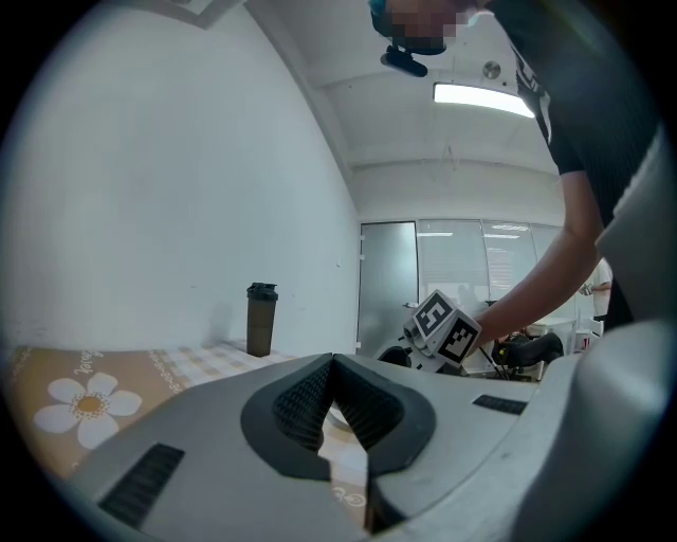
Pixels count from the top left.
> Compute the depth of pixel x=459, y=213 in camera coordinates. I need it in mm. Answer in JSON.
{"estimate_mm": 2213}
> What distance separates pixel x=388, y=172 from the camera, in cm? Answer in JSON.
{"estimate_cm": 267.5}
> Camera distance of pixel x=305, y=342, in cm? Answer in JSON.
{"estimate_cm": 101.2}
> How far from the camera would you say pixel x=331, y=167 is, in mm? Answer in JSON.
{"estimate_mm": 1496}
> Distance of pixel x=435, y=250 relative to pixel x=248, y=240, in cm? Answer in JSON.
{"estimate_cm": 255.1}
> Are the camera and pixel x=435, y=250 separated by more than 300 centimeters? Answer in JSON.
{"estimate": false}
